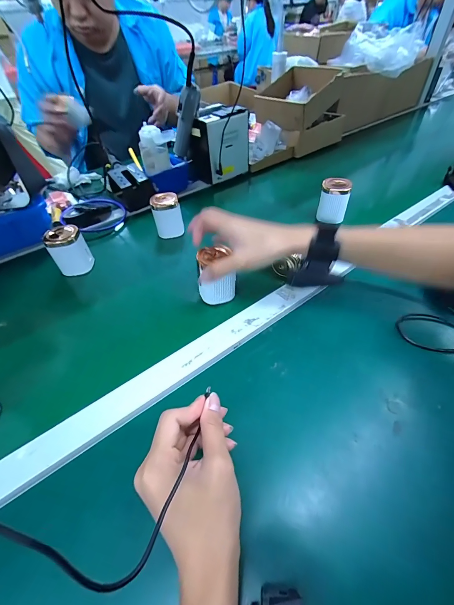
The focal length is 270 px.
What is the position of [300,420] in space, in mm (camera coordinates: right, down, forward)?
(90, 144, 331)

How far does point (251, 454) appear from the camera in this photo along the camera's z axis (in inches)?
11.95

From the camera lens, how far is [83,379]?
0.481 m

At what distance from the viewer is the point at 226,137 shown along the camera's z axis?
0.645 m

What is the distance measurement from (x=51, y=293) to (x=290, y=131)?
2.342 ft

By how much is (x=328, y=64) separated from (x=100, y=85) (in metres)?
0.759

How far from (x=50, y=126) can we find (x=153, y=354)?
764 millimetres

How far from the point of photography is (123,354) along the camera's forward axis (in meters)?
0.518

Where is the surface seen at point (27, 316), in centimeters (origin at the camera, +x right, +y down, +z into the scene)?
(-35.6, 2.5, 48.4)

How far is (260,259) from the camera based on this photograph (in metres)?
0.331

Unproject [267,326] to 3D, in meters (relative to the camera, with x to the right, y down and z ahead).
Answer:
(0.057, 0.033, 0.384)

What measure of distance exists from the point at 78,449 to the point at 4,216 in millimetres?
458

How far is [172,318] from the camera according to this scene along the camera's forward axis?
1.767 feet

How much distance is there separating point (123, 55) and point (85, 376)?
1.019m

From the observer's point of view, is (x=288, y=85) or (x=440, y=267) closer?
(x=440, y=267)

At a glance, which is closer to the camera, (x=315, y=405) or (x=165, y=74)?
(x=315, y=405)

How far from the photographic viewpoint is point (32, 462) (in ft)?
0.925

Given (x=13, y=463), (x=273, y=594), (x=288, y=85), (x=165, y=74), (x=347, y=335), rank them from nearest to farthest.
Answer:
(x=273, y=594), (x=13, y=463), (x=347, y=335), (x=288, y=85), (x=165, y=74)

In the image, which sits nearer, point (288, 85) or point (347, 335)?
point (347, 335)

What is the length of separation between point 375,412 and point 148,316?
409 mm

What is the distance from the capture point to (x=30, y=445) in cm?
29.6

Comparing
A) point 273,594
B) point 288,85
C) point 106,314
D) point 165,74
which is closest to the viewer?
point 273,594

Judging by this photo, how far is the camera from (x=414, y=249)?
308mm
